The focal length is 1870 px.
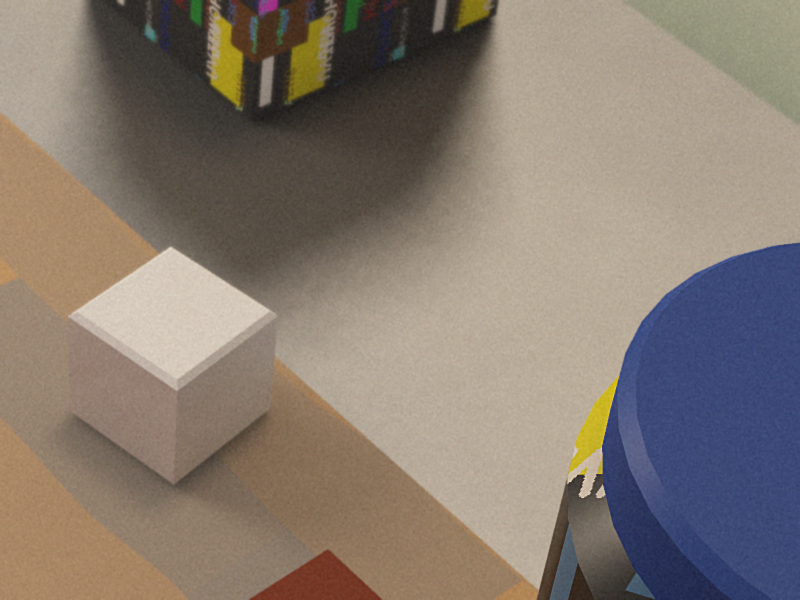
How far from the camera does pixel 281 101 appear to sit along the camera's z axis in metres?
0.51

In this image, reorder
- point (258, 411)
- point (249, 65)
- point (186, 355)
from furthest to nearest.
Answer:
point (249, 65) > point (258, 411) > point (186, 355)

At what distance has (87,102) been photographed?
1.648 ft

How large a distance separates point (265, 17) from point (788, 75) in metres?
0.36

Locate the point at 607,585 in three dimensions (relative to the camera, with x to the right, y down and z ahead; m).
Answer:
(0.027, 0.037, 0.240)

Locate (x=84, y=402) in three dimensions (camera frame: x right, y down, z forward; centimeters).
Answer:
(-6.9, 2.2, 40.8)

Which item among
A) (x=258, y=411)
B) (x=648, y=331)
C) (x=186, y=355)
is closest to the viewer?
(x=648, y=331)

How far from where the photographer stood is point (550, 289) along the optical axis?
18.38 inches

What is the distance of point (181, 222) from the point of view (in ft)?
1.54

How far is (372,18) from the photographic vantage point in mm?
513

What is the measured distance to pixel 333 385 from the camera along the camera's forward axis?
43.4cm

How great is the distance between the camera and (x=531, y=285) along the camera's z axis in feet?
1.53

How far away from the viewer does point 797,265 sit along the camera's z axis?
0.862 ft

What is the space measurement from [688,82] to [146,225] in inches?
6.64

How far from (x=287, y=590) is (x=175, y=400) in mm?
57

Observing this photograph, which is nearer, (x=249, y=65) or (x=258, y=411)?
(x=258, y=411)

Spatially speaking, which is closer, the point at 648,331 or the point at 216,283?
the point at 648,331

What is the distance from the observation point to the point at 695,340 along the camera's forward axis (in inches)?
9.81

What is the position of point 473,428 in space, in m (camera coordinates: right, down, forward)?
(0.017, 0.029, 0.429)

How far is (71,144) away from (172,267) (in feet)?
0.31

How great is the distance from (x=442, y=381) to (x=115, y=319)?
85 millimetres

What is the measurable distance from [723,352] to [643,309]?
0.22m

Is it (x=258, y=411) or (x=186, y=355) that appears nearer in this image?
(x=186, y=355)
